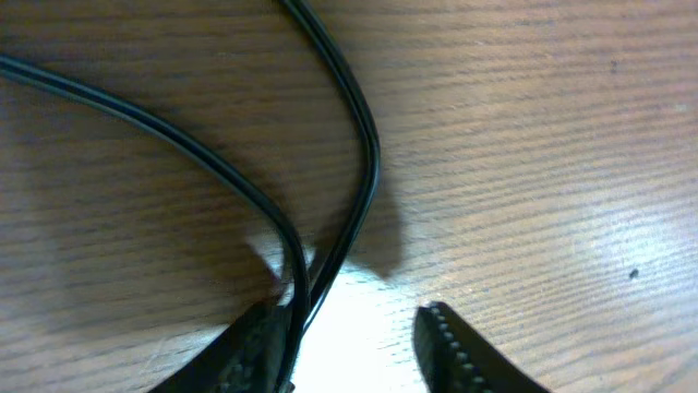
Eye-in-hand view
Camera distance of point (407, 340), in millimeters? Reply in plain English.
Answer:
The distance between the lens and point (407, 340) is 117 millimeters.
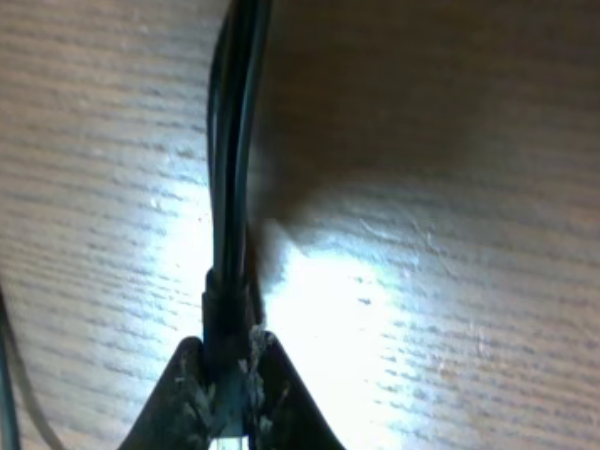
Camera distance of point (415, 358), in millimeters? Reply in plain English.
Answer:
The distance between the lens and point (415, 358) is 129 millimeters.
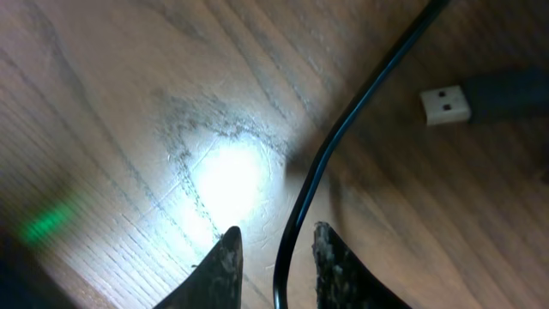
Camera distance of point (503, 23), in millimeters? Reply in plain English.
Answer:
The distance between the lens and point (503, 23) is 87 millimeters.
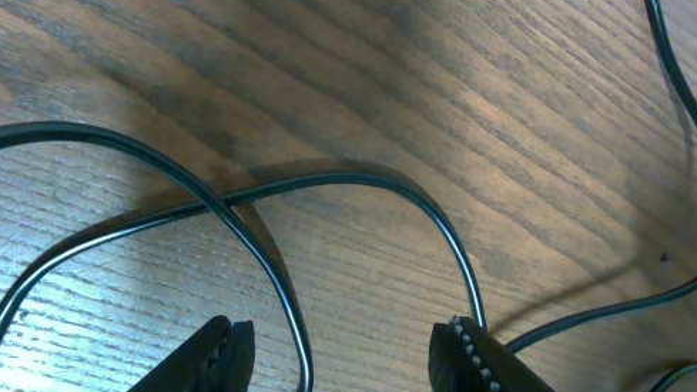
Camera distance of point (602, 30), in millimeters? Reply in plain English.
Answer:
The distance between the lens and point (602, 30) is 188 millimeters.
